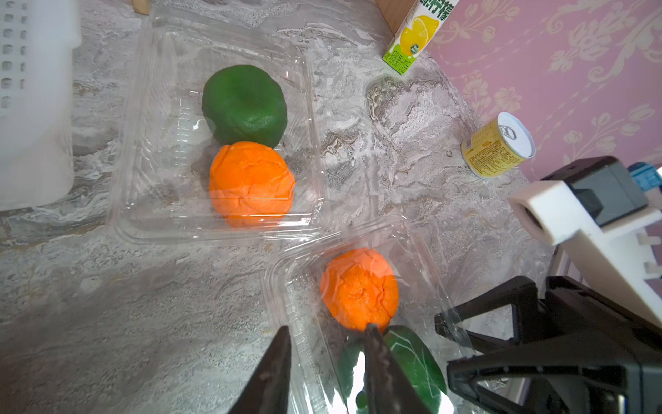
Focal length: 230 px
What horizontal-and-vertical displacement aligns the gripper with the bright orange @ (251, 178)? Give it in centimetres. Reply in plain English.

Slide 5.4 cm left and 2.9 cm up.

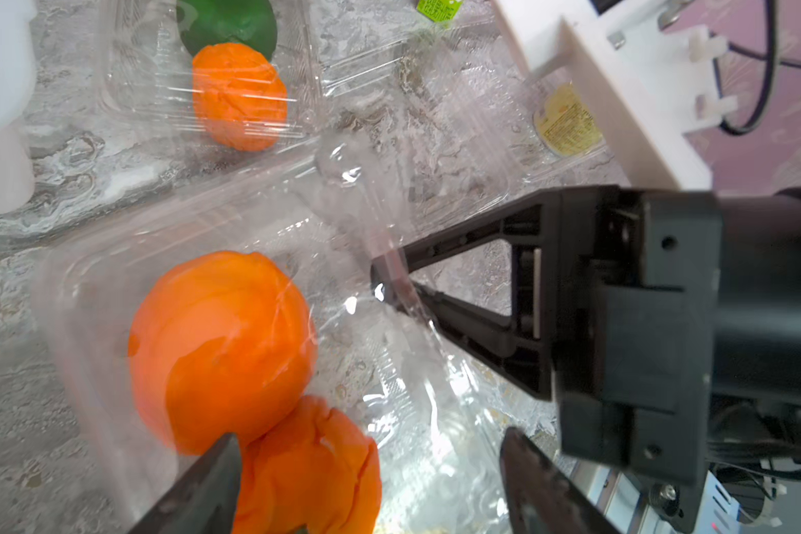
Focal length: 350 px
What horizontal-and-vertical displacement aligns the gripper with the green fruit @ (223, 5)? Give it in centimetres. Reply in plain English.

Slide 10.7 cm left and 12.3 cm up.

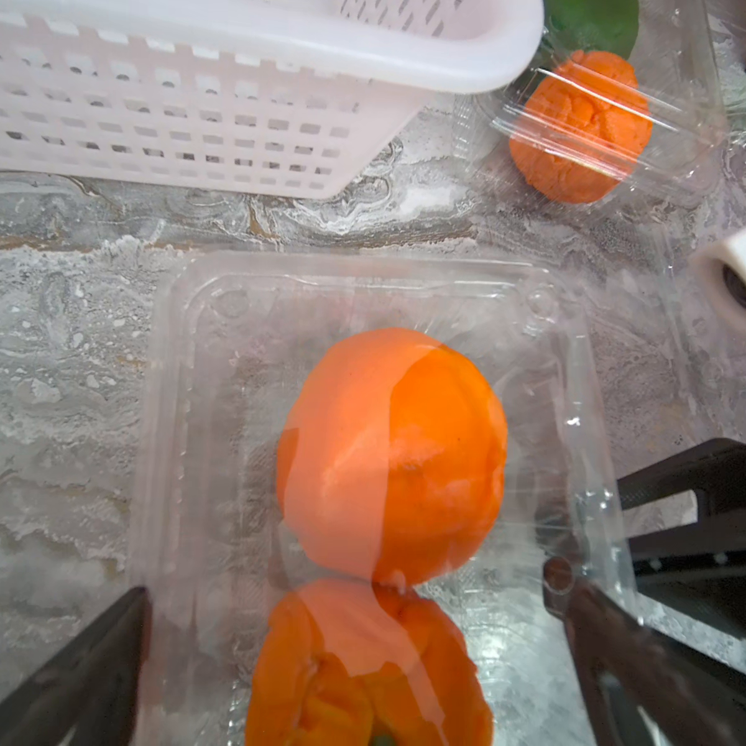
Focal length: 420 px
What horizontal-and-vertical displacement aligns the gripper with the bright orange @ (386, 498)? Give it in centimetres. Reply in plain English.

Slide 0.6 cm right and 0.8 cm up.

